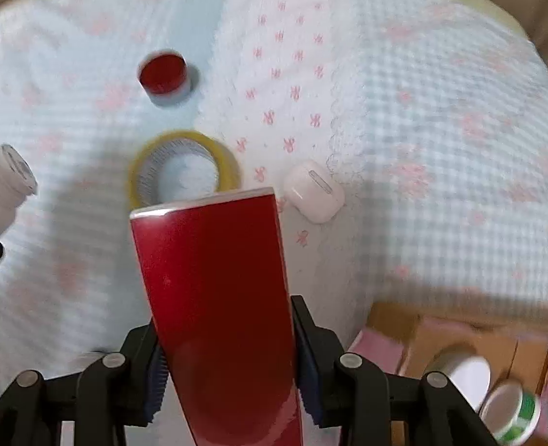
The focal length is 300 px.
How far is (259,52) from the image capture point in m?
0.310

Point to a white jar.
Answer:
[466,375]

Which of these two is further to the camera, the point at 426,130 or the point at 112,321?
the point at 426,130

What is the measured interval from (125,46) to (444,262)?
0.466 m

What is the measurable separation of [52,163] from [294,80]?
0.305 metres

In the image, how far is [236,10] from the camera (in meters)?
0.321

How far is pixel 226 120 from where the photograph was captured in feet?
0.973

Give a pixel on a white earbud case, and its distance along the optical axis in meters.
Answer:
[315, 190], 0.282 meters

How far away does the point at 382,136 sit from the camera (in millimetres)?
294

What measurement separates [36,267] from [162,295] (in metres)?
0.304

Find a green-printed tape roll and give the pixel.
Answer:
[515, 414]

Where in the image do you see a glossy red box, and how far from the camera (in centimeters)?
[225,324], 8.4 centimeters

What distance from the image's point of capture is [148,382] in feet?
0.219

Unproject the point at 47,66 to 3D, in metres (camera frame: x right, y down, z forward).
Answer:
(-0.335, -0.247, 0.312)

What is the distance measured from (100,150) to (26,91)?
21.5 cm

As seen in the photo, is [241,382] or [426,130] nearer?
[241,382]

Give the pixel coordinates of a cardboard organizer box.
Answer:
(459,348)

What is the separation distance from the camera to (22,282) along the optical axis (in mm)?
260

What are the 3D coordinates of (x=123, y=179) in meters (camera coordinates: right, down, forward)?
(-0.158, -0.047, 0.285)

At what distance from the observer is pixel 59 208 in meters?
0.278

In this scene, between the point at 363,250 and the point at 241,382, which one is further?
the point at 363,250

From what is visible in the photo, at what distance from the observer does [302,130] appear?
11.60 inches

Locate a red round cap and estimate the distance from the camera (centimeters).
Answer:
[164, 77], 27.0 centimeters
